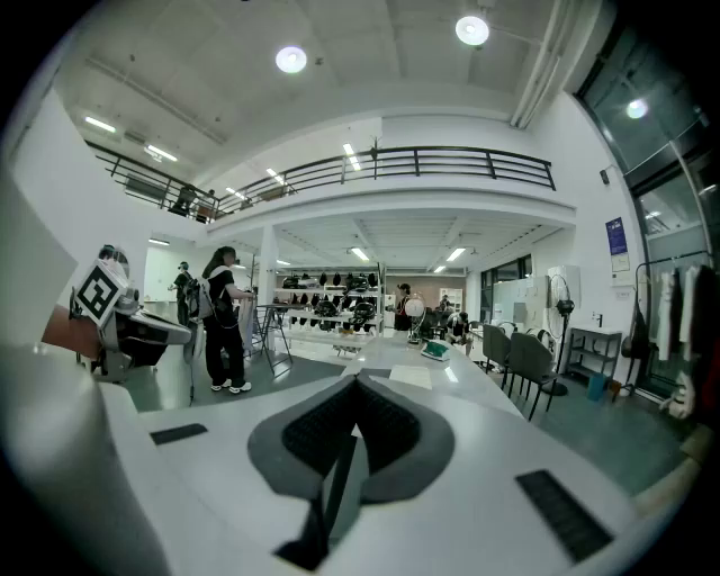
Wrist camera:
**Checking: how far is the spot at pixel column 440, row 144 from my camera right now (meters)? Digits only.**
2.277

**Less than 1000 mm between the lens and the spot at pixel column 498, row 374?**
no

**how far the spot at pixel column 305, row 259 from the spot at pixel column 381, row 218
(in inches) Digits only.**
126.0

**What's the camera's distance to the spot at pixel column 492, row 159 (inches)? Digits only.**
77.8

